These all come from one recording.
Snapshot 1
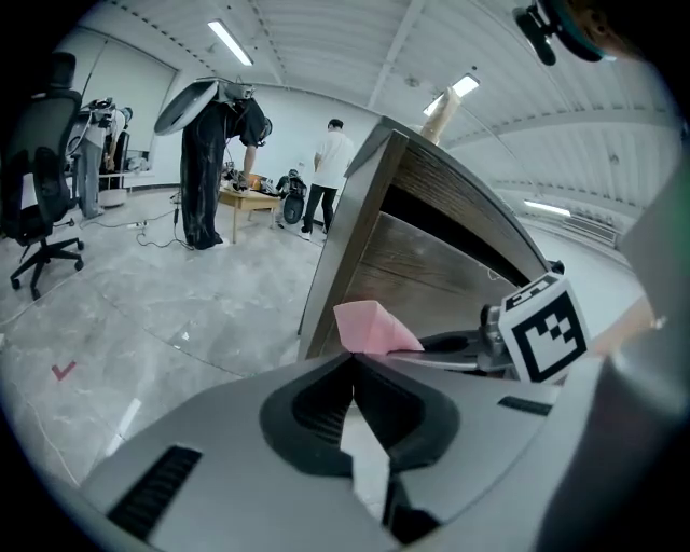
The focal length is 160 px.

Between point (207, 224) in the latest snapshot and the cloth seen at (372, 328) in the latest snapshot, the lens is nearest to the cloth seen at (372, 328) in the latest snapshot.
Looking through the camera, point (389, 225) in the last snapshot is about 17 cm away.
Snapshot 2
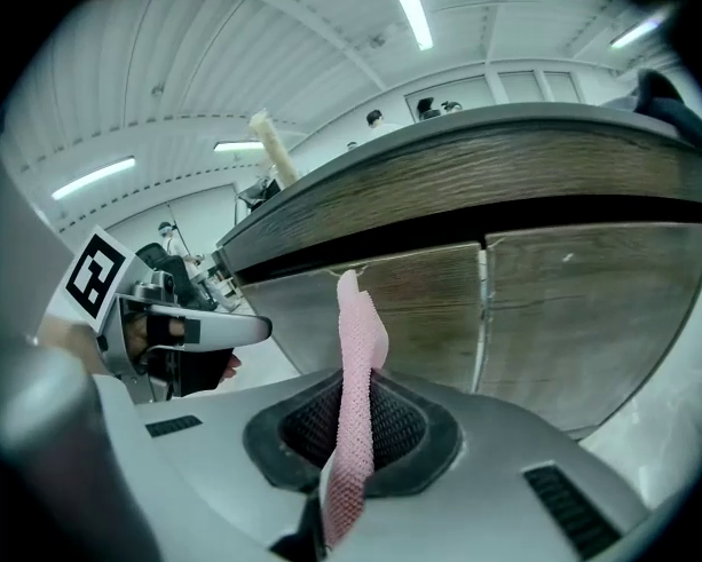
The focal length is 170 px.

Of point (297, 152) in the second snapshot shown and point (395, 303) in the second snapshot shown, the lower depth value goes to point (395, 303) in the second snapshot shown.
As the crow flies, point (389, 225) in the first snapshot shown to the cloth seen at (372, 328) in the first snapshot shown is 12 cm.
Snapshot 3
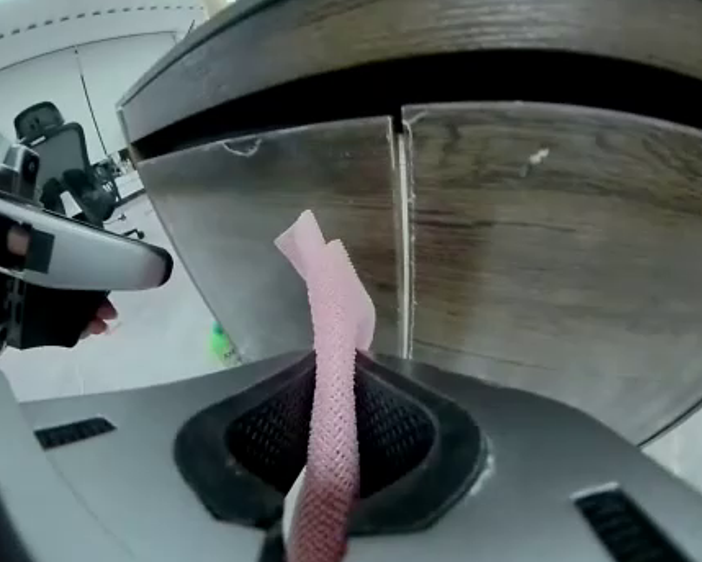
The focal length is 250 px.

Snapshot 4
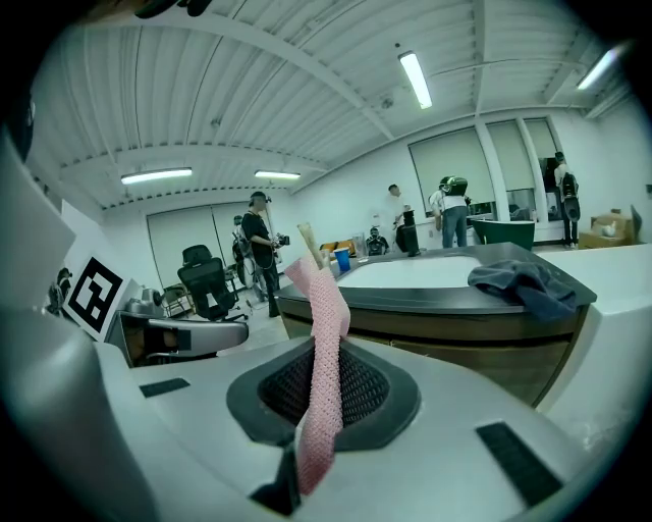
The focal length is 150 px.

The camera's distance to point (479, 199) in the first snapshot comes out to 17 cm.
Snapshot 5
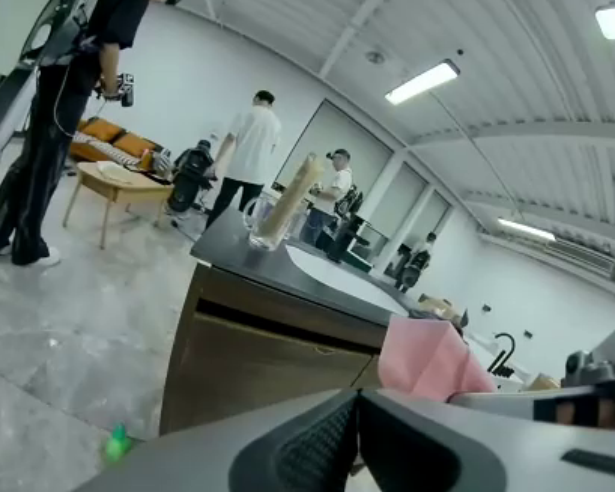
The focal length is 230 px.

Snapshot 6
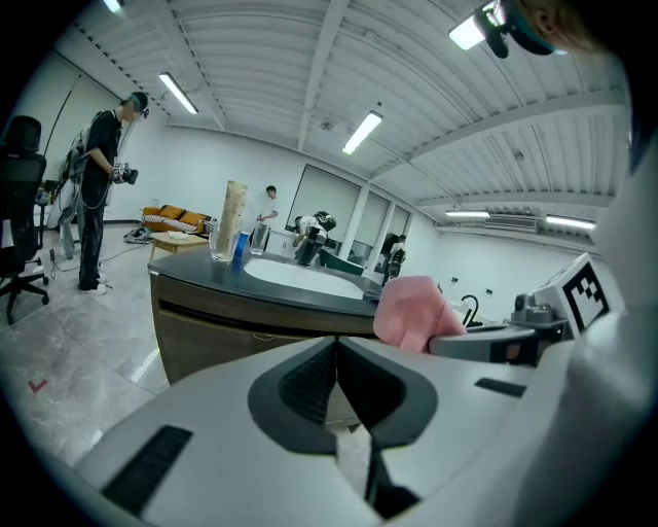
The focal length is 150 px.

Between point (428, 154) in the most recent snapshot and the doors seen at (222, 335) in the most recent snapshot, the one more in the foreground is the doors seen at (222, 335) in the most recent snapshot.
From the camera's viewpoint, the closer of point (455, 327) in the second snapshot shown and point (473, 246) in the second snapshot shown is point (473, 246) in the second snapshot shown.
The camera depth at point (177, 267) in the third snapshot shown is 125 cm.
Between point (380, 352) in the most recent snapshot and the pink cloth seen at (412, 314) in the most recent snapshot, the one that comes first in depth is point (380, 352) in the most recent snapshot.
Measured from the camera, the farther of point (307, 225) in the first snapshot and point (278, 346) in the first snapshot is point (307, 225) in the first snapshot.
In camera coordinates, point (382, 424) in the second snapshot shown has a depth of 7 cm.
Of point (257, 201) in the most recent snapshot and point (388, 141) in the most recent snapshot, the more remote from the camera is point (257, 201) in the most recent snapshot.
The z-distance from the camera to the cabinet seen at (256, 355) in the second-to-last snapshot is 37 cm.
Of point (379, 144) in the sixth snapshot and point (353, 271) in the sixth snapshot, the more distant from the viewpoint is point (353, 271) in the sixth snapshot.
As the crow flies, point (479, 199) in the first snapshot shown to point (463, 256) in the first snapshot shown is 8 cm.
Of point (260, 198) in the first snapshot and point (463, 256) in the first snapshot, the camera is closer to point (463, 256) in the first snapshot.
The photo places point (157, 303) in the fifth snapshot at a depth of 124 cm.
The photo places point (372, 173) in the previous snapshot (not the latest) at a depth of 406 cm.
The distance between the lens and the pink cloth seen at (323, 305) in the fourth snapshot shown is 10 cm.
